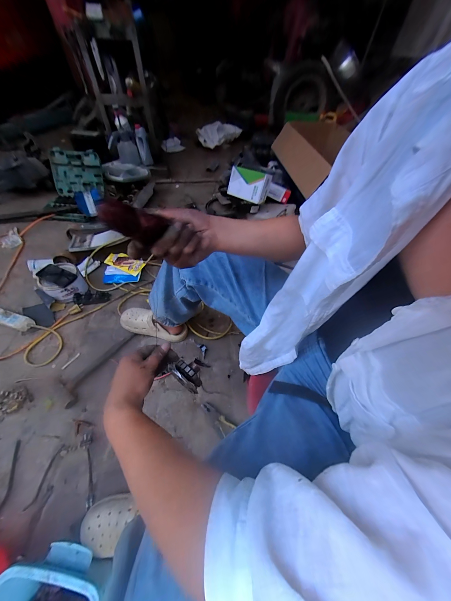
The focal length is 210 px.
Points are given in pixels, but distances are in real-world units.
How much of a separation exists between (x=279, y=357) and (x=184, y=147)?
229.1 cm

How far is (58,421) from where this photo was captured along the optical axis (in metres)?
0.640

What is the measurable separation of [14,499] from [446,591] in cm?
86.2

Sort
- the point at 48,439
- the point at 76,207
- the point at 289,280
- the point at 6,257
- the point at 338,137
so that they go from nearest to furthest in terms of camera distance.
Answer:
the point at 289,280, the point at 48,439, the point at 6,257, the point at 76,207, the point at 338,137

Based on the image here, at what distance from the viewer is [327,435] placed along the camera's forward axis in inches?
12.52

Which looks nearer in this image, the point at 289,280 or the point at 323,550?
the point at 323,550

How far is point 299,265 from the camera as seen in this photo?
33.6 cm

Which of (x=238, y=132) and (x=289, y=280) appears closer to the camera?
(x=289, y=280)

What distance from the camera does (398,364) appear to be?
6.92 inches

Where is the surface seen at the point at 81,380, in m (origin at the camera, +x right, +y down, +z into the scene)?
(-0.485, 0.271, 0.712)

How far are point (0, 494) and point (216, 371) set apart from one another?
0.638 metres

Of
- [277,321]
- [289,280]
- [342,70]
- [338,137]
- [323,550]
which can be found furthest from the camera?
[342,70]

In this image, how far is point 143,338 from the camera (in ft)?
2.715

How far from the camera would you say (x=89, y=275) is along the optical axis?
99.7 cm

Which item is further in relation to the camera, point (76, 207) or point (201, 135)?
point (201, 135)

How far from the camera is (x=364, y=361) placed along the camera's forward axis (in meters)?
0.207

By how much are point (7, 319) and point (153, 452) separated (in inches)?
37.63

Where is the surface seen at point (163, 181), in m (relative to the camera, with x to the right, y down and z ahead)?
(-0.449, -0.864, 1.527)

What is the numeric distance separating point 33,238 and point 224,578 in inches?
59.27

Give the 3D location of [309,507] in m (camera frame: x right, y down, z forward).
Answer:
(0.056, 0.139, 0.141)

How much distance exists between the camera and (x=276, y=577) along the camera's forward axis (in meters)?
0.124

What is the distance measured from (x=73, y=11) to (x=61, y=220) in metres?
1.502

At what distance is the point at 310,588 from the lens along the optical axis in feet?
0.404
